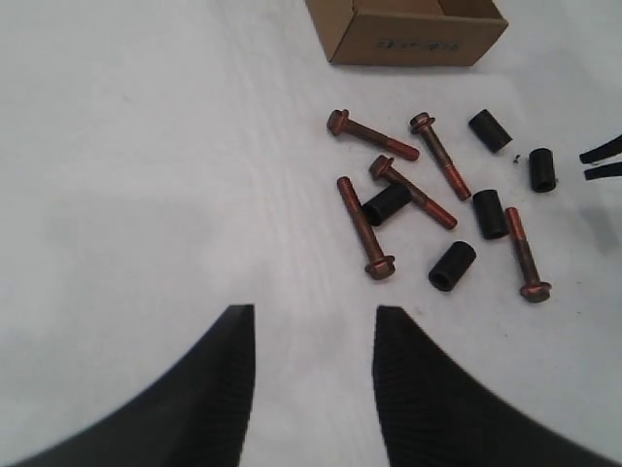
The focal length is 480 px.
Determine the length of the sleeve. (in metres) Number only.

0.036

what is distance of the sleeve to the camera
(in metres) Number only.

0.399

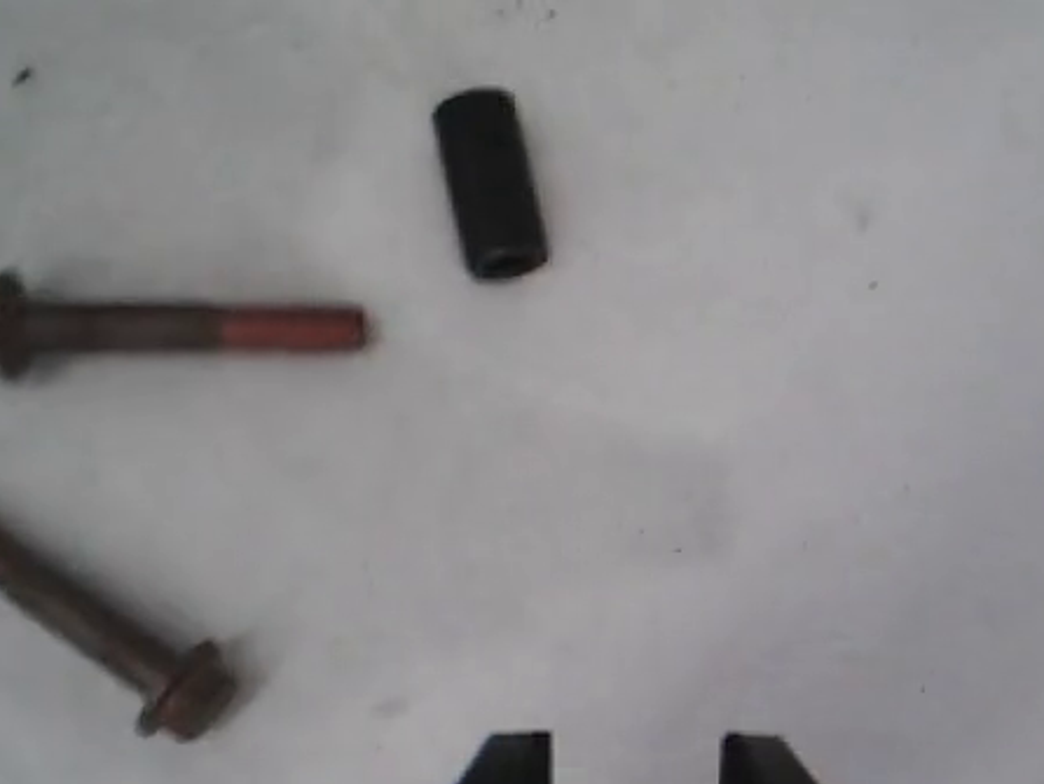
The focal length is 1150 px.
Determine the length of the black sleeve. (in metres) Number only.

0.041

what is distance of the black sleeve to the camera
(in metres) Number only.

0.249

